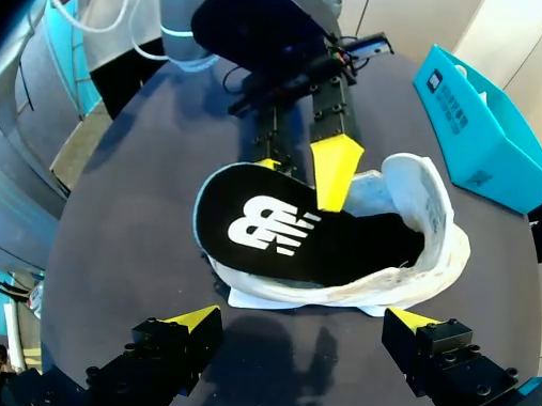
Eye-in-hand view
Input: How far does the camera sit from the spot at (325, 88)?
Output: 0.12 meters.
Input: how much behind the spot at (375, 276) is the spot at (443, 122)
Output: 0.22 meters.
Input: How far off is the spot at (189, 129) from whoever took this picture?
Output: 0.33 meters.
